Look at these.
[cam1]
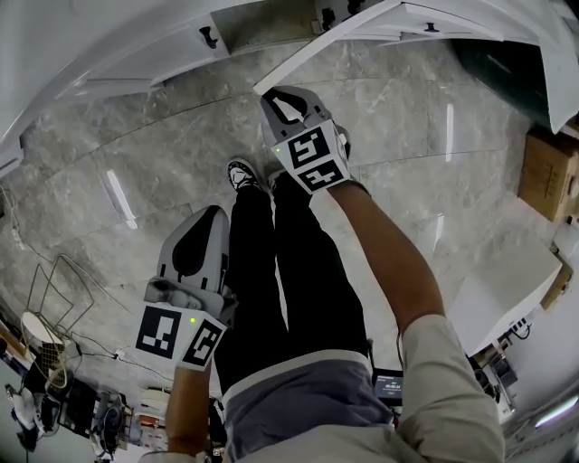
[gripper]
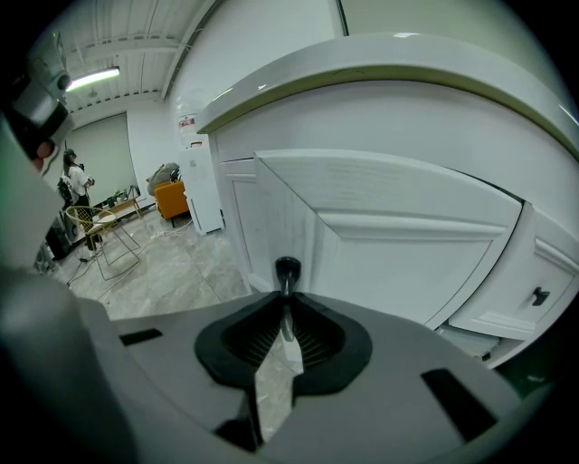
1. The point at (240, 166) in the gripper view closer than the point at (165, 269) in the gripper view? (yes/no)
Yes.
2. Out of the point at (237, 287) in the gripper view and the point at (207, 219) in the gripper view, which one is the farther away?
The point at (207, 219) in the gripper view.
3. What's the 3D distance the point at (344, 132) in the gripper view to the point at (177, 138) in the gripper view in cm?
156.6cm.
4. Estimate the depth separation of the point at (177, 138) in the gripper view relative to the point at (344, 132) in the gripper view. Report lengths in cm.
81.1cm.
